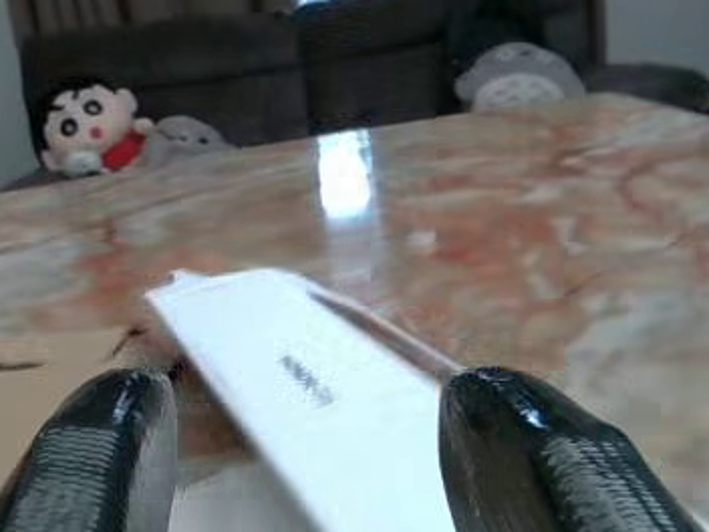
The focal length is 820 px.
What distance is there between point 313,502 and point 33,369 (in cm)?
22.0

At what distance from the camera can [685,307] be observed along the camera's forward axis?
15.60 inches

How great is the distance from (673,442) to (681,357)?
6.9 centimetres

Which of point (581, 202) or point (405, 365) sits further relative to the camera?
point (581, 202)

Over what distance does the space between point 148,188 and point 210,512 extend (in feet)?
2.031

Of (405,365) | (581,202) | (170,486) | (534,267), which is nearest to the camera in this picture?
(170,486)

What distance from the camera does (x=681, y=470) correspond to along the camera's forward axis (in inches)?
10.66

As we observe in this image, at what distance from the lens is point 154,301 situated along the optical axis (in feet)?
1.214

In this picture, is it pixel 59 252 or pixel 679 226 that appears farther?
pixel 59 252

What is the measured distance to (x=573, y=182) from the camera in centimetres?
64.4

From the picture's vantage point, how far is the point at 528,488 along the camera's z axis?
75mm

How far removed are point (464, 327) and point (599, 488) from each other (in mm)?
330

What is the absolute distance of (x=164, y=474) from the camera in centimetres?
8.9

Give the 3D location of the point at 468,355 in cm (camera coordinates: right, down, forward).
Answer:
(4.9, 4.0, 36.6)

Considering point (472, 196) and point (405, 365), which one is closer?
point (405, 365)

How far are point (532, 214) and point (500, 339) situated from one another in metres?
0.214

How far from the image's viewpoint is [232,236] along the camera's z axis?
613 millimetres

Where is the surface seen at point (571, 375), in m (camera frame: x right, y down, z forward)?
(0.086, 0.045, 0.340)

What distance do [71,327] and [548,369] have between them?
0.898ft

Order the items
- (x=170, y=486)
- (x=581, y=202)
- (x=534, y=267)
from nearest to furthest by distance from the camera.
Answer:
(x=170, y=486)
(x=534, y=267)
(x=581, y=202)

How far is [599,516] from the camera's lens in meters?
0.067

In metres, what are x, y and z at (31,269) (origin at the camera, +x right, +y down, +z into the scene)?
(-0.249, 0.001, 0.603)

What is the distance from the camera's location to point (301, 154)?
0.888 metres
